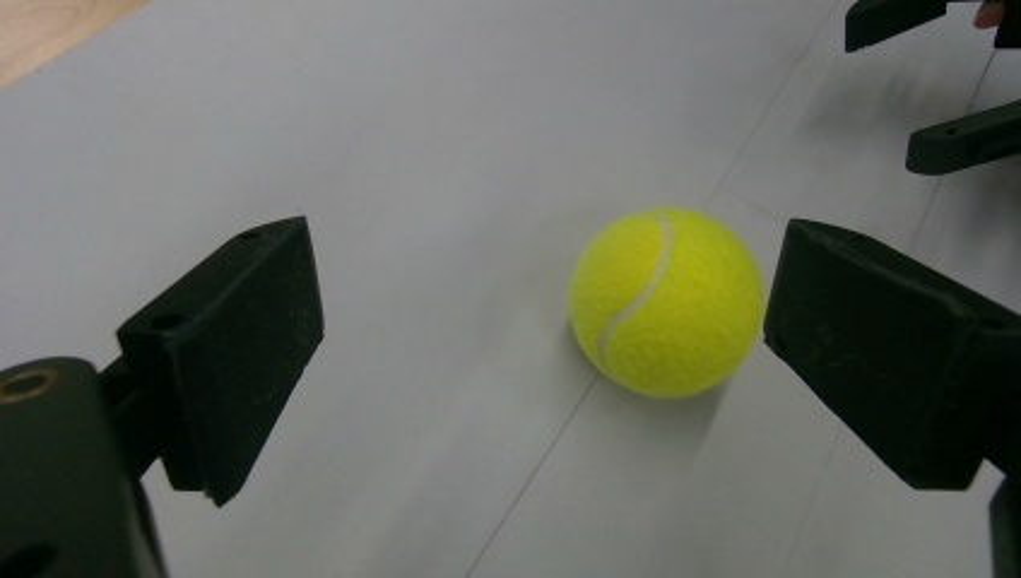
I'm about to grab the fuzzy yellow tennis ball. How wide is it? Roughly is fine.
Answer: 62 mm
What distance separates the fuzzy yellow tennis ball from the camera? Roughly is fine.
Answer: 158 mm
